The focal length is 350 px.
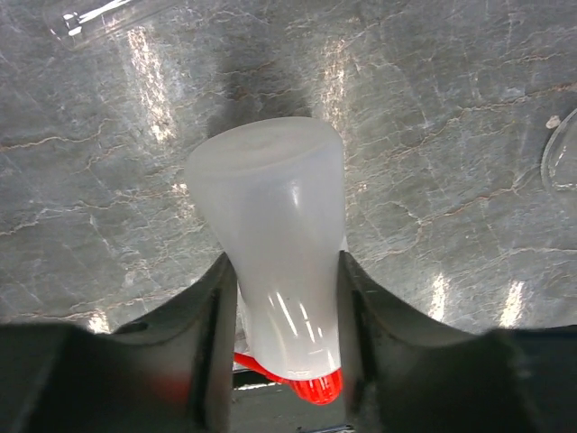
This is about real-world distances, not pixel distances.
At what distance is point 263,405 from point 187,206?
0.527 ft

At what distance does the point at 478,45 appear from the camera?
5.84 inches

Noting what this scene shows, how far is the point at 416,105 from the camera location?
0.158 m

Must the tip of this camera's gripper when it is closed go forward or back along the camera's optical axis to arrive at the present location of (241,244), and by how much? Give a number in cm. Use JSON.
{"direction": "back", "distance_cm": 2.4}

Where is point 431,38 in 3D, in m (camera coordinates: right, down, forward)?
(0.057, -0.074, 0.145)

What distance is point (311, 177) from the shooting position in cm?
11.9

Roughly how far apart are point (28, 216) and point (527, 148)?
241 mm

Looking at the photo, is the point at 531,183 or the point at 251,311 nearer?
the point at 251,311

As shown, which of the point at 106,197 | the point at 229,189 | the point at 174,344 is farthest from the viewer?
the point at 106,197

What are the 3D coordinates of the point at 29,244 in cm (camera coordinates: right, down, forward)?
(-12.5, 1.2, 16.6)

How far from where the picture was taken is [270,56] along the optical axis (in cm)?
14.0

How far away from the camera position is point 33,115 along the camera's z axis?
0.139m

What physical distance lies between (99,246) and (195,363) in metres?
0.121

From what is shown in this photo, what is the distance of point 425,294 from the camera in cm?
21.6

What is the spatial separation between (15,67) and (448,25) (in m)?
0.169

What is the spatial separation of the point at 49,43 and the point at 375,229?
0.162m

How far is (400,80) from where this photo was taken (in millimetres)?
152

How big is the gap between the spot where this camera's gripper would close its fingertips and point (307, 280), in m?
0.016

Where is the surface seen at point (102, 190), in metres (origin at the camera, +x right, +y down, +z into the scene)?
(-0.086, -0.012, 0.158)

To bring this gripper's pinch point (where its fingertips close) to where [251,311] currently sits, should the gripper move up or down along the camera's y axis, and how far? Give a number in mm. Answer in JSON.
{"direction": "down", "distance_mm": 19}

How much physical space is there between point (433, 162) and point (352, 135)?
0.044 meters

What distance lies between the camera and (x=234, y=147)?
12.5 centimetres

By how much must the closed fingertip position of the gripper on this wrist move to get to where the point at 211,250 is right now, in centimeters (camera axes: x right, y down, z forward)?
(-4.0, -0.2, 3.1)

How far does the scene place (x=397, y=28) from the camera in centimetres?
14.1

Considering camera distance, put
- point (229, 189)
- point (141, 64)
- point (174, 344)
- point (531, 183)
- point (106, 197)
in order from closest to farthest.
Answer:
point (174, 344)
point (229, 189)
point (141, 64)
point (106, 197)
point (531, 183)

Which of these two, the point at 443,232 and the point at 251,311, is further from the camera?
the point at 443,232
